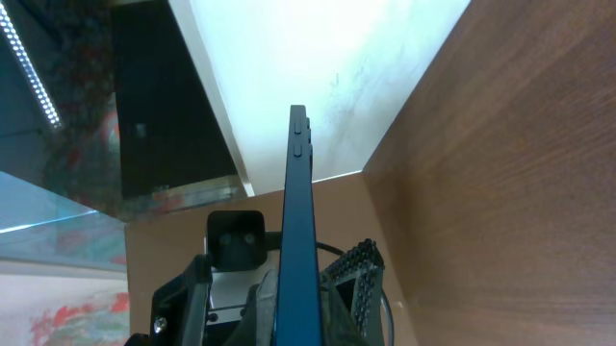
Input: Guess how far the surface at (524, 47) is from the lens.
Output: It's roughly 36.4 cm from the lens.
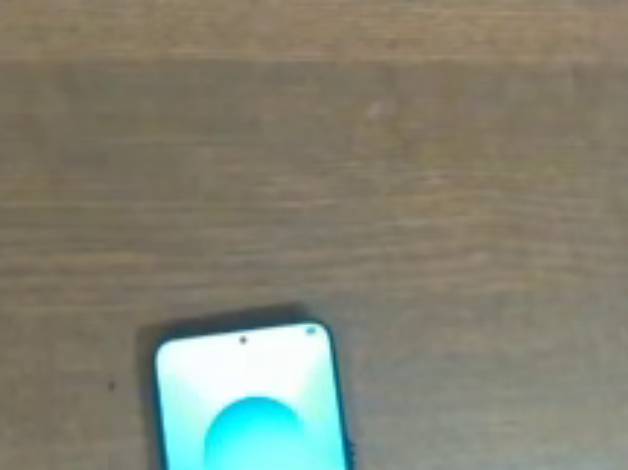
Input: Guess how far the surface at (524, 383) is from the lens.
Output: It's roughly 42.8 cm from the lens.
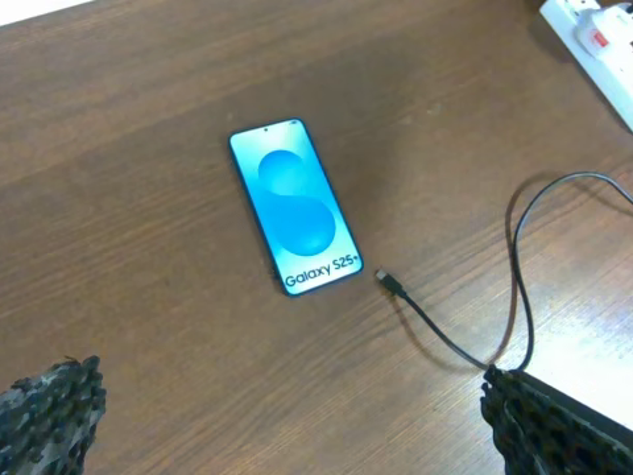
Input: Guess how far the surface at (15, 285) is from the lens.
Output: It's roughly 31.7 cm from the lens.
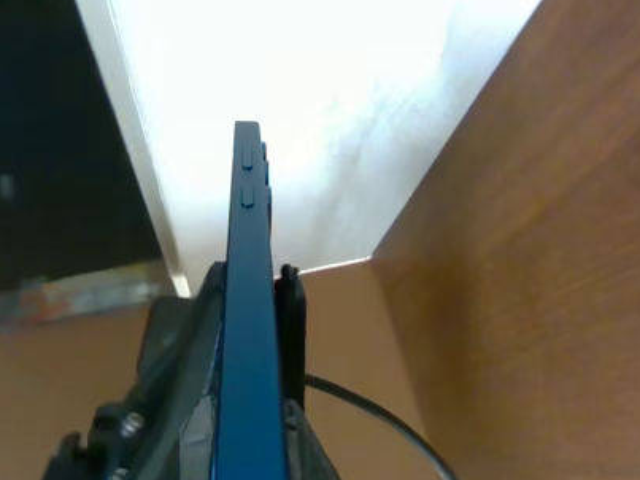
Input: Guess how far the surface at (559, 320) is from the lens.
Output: It's roughly 53.2 cm from the lens.
